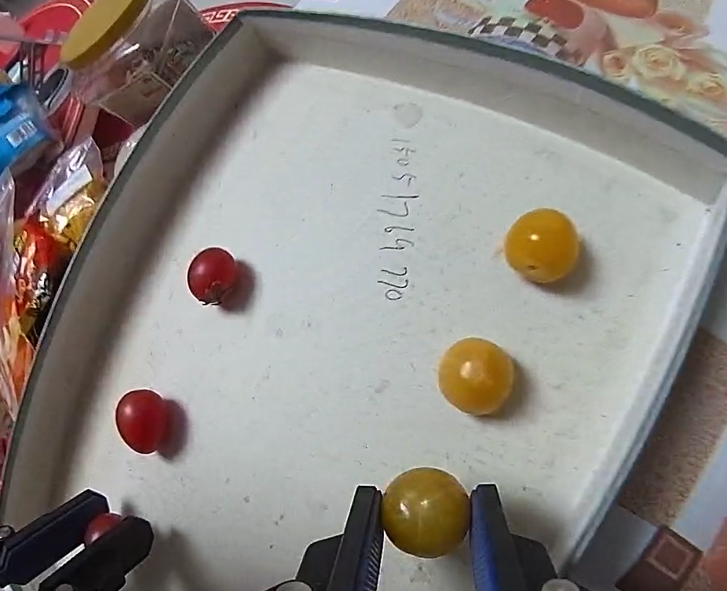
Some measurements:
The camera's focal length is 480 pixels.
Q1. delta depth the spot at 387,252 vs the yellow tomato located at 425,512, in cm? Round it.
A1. 6 cm.

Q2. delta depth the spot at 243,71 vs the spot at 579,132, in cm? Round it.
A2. 5 cm.

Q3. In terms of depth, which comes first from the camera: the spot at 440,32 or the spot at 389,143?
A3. The spot at 440,32.

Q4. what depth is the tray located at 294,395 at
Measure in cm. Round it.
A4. 16 cm.

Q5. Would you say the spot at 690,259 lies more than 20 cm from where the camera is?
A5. No.

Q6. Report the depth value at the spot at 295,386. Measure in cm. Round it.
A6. 16 cm.

